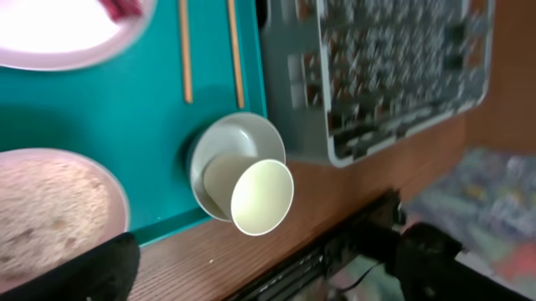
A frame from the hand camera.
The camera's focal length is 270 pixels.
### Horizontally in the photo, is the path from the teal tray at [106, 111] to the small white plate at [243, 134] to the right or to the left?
right

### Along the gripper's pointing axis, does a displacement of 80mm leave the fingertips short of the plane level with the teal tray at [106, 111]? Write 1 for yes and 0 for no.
1

